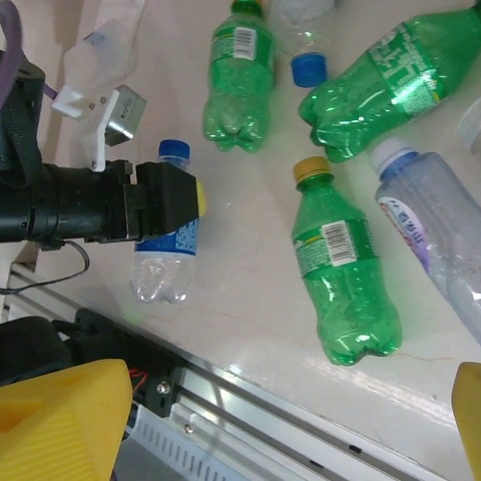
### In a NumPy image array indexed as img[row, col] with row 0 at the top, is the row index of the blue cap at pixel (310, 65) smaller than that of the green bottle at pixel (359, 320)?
yes

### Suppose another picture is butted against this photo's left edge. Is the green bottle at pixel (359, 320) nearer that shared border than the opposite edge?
no

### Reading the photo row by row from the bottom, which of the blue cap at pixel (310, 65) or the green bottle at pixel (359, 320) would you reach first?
the green bottle

